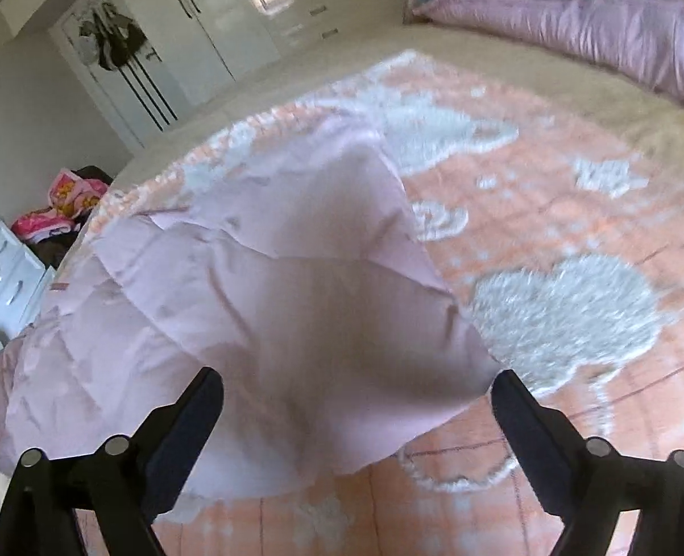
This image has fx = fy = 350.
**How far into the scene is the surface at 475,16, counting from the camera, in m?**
0.617 metres, roughly.

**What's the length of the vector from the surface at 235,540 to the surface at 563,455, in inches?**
It's about 8.1 inches.

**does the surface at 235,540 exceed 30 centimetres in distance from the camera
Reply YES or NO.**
NO

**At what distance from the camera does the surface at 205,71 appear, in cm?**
It's 216.5 centimetres away.

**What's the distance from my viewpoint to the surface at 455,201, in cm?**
I'd say 28.2 centimetres.

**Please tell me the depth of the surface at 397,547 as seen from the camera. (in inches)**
The depth is 5.4 inches.

